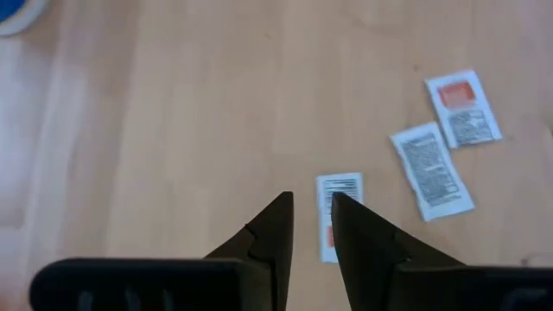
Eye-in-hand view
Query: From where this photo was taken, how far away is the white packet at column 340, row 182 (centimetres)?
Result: 20.5cm
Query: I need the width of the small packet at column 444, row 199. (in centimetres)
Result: 3.1cm
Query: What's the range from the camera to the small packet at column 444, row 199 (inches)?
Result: 7.5in
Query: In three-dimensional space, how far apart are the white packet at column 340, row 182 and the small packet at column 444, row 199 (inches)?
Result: 2.8in
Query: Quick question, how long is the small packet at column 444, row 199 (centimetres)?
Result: 6.4cm
